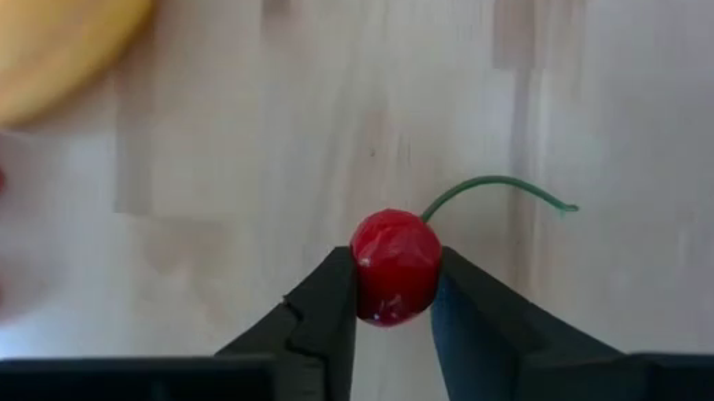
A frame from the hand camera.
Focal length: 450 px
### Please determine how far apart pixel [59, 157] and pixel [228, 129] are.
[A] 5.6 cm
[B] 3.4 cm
A

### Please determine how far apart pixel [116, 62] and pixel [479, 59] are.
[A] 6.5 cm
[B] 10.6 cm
B

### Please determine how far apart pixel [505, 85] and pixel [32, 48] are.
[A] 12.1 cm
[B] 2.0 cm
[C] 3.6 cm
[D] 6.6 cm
A

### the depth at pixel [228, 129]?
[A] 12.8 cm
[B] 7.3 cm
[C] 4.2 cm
A

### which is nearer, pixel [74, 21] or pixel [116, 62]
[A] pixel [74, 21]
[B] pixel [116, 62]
A

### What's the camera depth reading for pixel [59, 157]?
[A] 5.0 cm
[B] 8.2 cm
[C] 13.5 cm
C

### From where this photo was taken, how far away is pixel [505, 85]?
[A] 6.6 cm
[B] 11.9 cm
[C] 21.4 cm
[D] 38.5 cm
B

